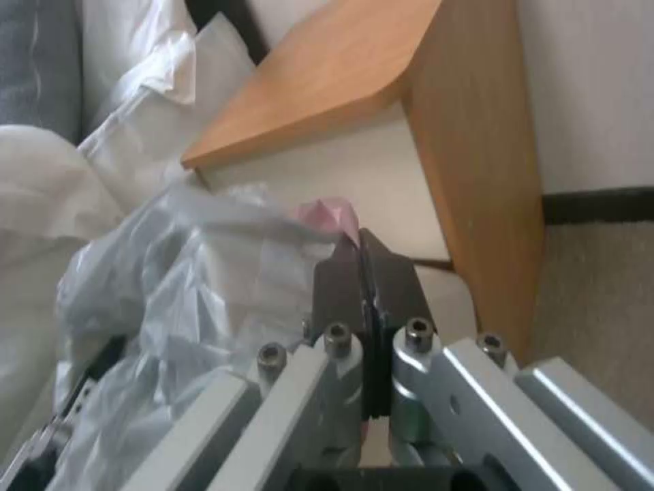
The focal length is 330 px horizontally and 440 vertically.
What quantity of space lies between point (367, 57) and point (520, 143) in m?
0.320

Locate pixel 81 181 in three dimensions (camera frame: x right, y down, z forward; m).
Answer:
(-0.316, -0.060, 0.419)

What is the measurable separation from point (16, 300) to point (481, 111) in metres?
0.553

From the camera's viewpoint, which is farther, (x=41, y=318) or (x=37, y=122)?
(x=37, y=122)

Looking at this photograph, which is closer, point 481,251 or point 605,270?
point 481,251

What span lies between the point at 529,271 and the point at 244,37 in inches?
25.96

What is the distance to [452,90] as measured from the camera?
1.043 feet

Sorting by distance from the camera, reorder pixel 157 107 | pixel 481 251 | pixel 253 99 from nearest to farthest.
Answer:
pixel 481 251 < pixel 253 99 < pixel 157 107

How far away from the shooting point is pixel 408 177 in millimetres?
312

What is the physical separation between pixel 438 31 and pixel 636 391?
0.453m

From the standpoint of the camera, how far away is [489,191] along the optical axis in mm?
401

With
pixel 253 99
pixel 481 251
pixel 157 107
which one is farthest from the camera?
pixel 157 107

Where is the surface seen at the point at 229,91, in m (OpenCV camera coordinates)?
(-0.196, -0.226, 0.651)

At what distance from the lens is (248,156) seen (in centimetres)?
42.4

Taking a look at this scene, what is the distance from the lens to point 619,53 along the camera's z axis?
1.494 ft

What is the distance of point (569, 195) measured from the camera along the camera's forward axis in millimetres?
600

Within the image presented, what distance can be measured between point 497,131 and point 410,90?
0.221 metres

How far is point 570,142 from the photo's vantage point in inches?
21.76

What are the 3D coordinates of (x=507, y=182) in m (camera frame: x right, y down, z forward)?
(0.248, -0.064, 0.454)

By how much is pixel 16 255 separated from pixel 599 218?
0.866 m

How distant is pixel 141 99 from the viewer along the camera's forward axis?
0.554m

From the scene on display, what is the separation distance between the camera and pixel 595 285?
21.17 inches

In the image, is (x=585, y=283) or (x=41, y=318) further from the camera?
(x=585, y=283)
